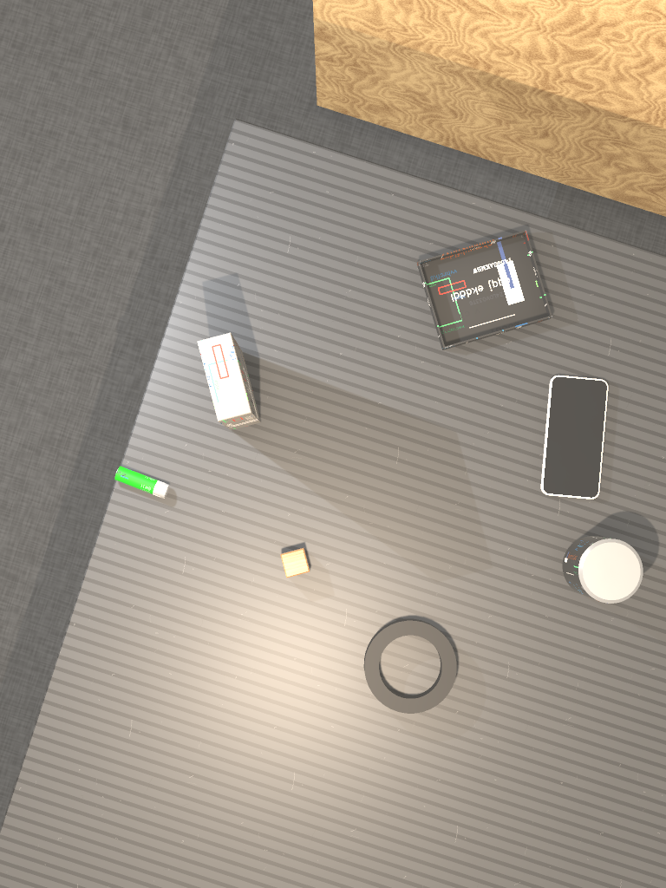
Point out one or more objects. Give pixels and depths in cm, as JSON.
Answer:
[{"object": "box", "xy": [228, 381], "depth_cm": 138.6}, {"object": "battery", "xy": [141, 482], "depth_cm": 154.1}]

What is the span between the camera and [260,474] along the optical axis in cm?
155.9

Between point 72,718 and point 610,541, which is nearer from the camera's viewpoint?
point 610,541

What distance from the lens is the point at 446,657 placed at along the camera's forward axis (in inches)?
60.06

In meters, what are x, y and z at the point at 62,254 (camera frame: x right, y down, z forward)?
(-0.539, -0.377, 2.520)

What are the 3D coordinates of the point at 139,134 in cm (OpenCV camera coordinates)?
(-38.7, -61.8, 253.0)

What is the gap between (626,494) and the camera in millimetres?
1558

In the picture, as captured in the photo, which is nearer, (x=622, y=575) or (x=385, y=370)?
(x=622, y=575)

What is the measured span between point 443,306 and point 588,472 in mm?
270

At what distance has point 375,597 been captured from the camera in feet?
5.094

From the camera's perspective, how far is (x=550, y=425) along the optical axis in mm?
1554

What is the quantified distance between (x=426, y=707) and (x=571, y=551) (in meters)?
0.256

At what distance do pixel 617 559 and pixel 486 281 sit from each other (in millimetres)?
379

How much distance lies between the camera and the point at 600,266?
157.1 cm

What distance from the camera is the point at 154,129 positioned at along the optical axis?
2531 mm

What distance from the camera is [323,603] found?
1552 mm

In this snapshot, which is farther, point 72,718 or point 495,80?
point 495,80

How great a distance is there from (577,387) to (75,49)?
1.466 meters
